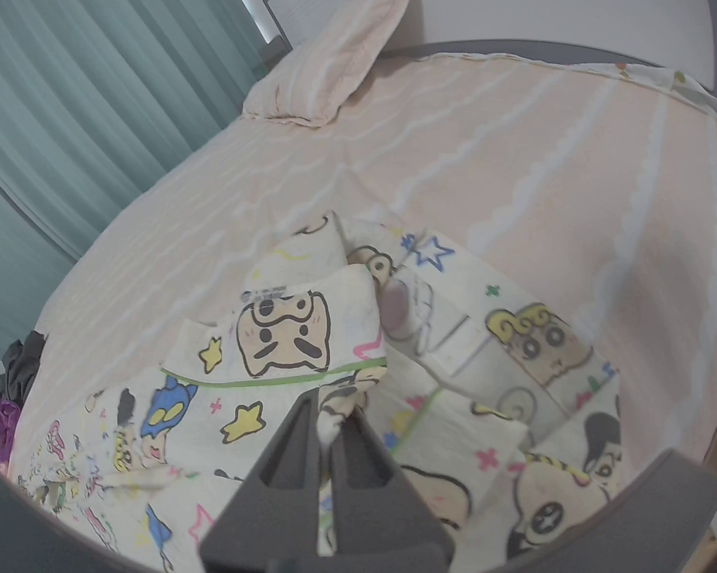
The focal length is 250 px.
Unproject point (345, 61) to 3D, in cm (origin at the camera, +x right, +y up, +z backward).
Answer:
(-0.9, 42.2, -36.3)

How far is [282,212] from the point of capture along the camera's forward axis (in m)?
0.239

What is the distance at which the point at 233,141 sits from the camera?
1.899 feet

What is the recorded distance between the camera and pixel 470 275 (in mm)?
134

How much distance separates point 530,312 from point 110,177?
175.1cm

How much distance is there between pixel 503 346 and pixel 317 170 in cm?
25.0

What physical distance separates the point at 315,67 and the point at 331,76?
4.0cm

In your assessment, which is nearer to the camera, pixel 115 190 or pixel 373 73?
pixel 373 73

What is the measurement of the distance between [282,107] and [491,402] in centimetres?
59.7

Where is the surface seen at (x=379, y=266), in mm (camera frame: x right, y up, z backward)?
(13, 12, -153)

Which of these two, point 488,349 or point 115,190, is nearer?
point 488,349

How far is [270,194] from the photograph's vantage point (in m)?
0.271

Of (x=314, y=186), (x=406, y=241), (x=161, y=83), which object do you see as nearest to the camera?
(x=406, y=241)

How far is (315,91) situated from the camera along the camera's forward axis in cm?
37.1

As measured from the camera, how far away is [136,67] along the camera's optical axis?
0.657m

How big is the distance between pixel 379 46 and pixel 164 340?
0.595 metres

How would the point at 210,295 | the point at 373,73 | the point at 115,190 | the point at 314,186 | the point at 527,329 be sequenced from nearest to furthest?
the point at 527,329, the point at 210,295, the point at 314,186, the point at 373,73, the point at 115,190

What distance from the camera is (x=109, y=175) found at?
0.877m

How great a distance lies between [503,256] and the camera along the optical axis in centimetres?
13.6

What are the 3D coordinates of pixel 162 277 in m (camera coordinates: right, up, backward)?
(-0.252, 0.007, -0.263)

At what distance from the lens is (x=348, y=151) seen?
26.8 centimetres

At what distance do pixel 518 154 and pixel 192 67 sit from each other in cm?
159.0

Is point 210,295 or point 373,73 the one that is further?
point 373,73
